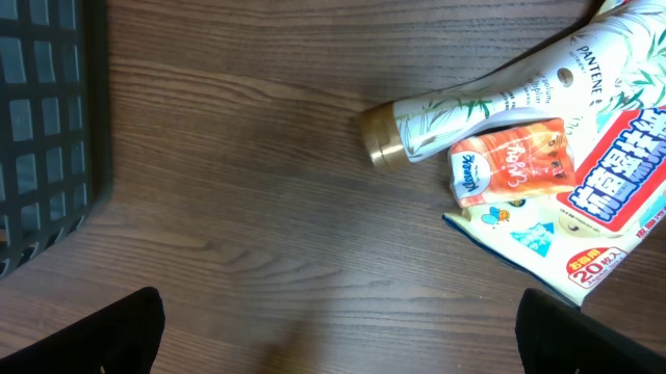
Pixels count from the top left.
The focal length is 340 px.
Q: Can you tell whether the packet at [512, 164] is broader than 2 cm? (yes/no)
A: Yes.
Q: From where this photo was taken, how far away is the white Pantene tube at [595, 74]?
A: 7.8 in.
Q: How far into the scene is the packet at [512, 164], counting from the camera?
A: 9.2 in.
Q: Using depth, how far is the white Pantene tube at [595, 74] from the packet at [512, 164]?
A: 2.7 in.
